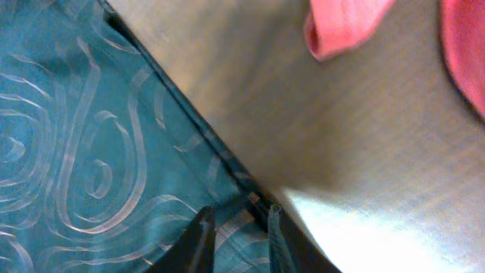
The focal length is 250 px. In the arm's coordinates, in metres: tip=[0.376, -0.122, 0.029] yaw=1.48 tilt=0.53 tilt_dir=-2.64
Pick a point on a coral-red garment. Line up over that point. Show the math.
Coral-red garment: at (457, 38)
Going straight down, the gripper lands at: (262, 200)
Offset right in the picture ≈ 0.083 m
Offset up in the picture ≈ 0.075 m
Picture right, in the arm's axes = (cos(yaw), sin(yaw)) = (cos(1.48), sin(1.48)) = (0.091, 0.996)
Picture up, in the arm's axes = (-sin(yaw), cos(yaw)) = (-0.996, 0.091)
Move = offset right · picture right + offset up · picture up = 0.083 · (0.091, 0.996) + 0.075 · (-0.996, 0.091) = (-0.067, 0.089) m
Goal = tip + move = (0.376, -0.122) + (-0.067, 0.089) = (0.309, -0.033) m
Length of the move = √((-0.067)² + 0.089²) = 0.111 m
Already lined up (within 0.02 m)? 0.111 ≥ 0.02, so no
